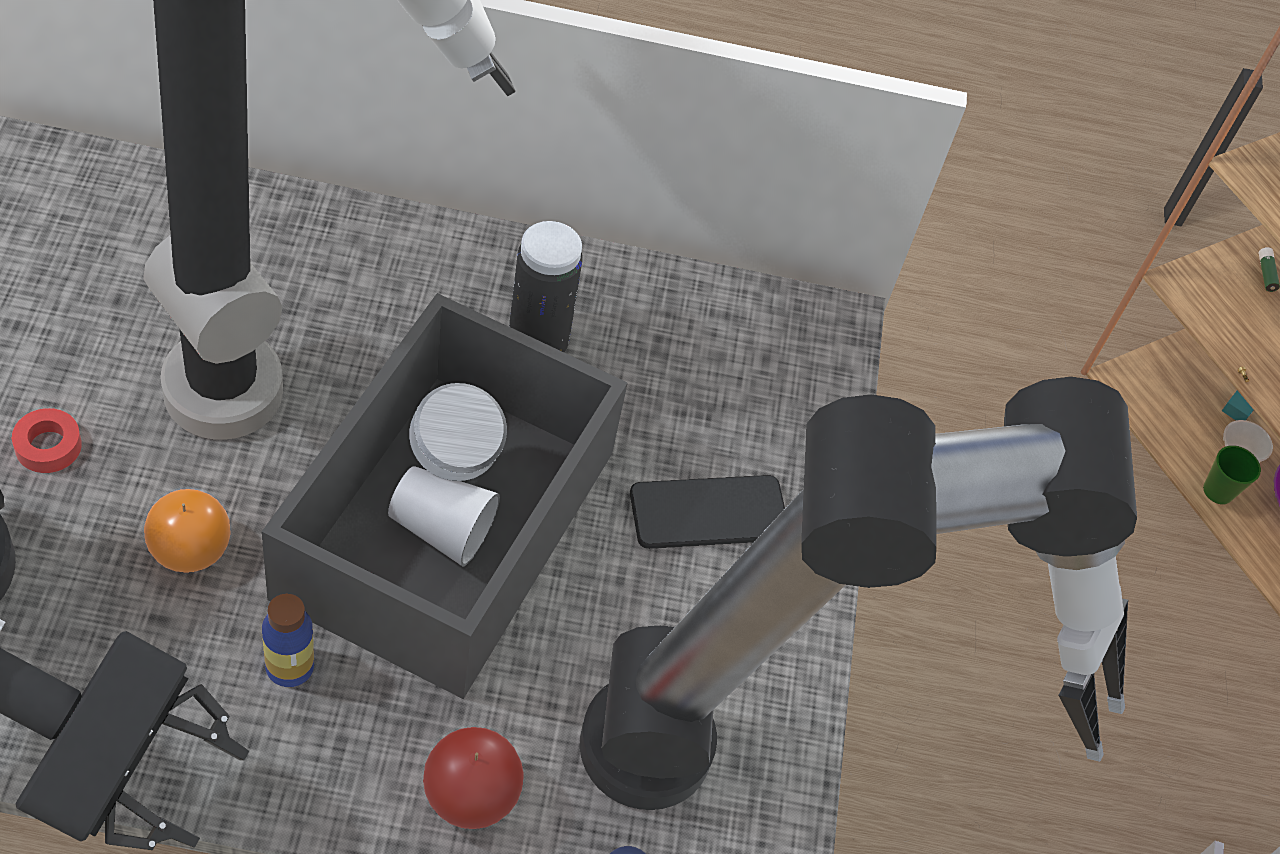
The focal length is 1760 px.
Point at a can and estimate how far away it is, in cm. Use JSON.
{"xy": [458, 432], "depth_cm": 157.8}
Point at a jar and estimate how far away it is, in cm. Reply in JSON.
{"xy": [547, 283], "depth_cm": 165.4}
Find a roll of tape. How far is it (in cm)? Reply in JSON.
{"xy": [40, 426], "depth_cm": 163.2}
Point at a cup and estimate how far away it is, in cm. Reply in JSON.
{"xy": [444, 512], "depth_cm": 157.1}
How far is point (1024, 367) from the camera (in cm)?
281.1
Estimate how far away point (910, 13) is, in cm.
325.2
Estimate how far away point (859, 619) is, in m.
2.509
